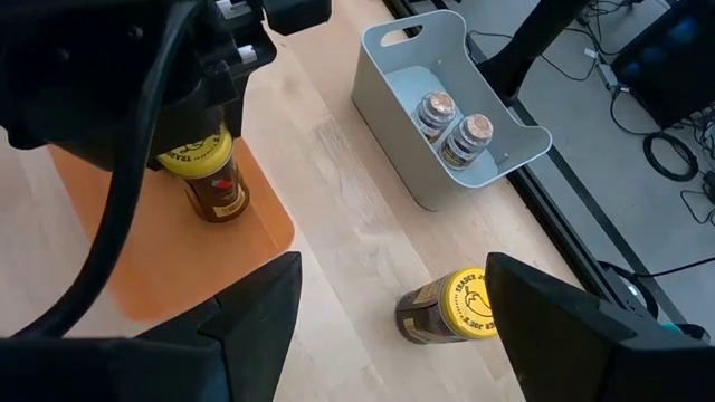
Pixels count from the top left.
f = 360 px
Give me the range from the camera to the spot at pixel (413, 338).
About 320 millimeters
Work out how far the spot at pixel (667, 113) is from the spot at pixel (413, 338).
About 2330 millimeters
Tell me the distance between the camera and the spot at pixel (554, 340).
About 73 millimeters
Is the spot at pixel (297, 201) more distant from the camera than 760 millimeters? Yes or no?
No
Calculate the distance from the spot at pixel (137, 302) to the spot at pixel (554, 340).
About 312 millimeters
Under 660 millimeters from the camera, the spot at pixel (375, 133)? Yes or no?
Yes
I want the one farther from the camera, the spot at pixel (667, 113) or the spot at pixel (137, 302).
The spot at pixel (667, 113)
